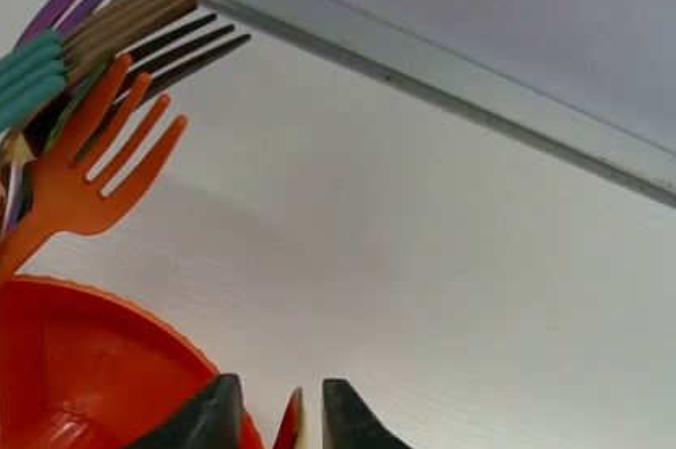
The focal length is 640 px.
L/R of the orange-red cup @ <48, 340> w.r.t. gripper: left
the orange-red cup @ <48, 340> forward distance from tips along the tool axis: 4 cm
